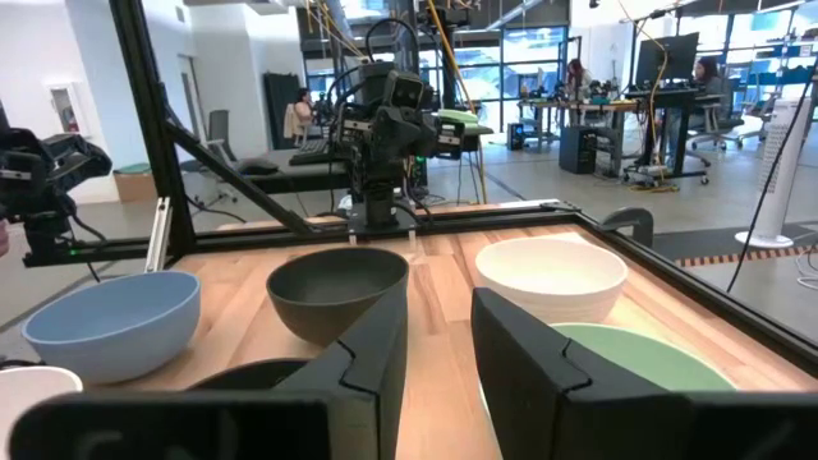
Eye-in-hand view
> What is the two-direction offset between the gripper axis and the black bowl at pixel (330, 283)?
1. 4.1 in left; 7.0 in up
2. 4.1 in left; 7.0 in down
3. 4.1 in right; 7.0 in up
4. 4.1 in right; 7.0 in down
2
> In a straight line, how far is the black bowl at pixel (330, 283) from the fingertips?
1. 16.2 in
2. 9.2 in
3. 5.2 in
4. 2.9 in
1
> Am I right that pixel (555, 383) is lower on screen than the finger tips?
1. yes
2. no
1
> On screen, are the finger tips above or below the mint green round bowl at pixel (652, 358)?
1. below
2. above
2
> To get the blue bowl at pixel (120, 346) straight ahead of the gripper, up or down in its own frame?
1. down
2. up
1
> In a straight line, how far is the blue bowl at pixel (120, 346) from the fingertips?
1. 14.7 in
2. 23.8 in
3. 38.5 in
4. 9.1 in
1
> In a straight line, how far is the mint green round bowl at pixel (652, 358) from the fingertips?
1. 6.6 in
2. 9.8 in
2
